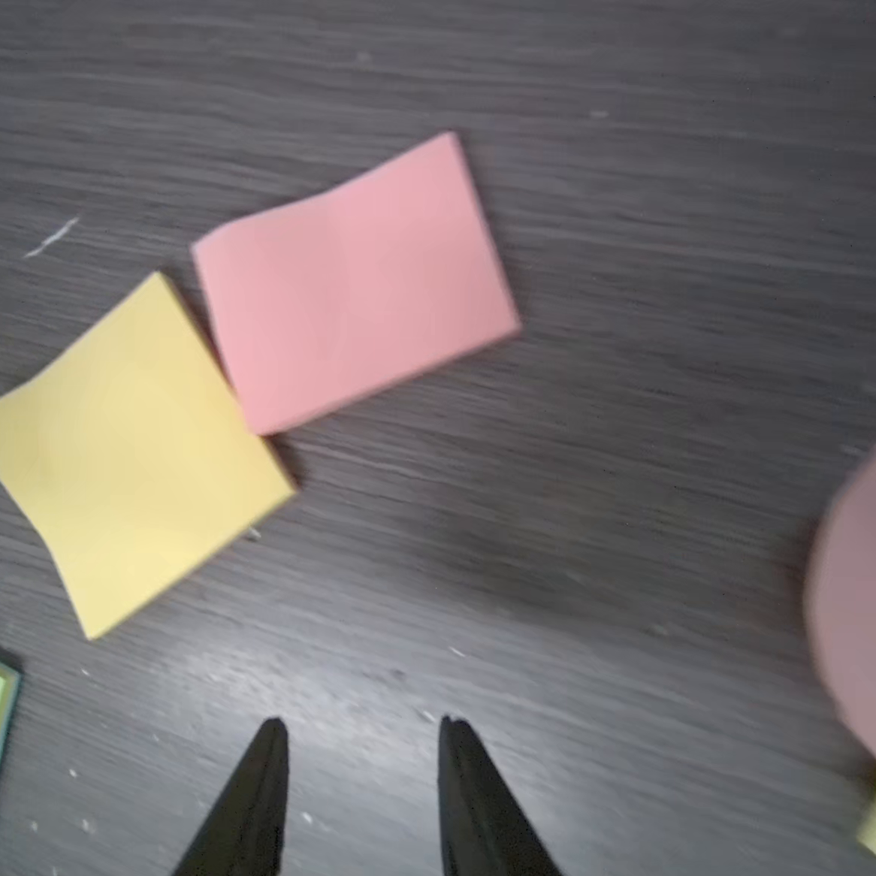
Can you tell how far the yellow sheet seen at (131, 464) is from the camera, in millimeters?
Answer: The range from the camera to the yellow sheet seen at (131, 464) is 149mm.
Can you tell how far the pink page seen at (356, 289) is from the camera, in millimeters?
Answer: The range from the camera to the pink page seen at (356, 289) is 131mm.
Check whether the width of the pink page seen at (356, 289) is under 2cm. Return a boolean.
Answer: False
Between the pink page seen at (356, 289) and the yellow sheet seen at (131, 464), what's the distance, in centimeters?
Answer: The pink page seen at (356, 289) and the yellow sheet seen at (131, 464) sit about 8cm from each other.
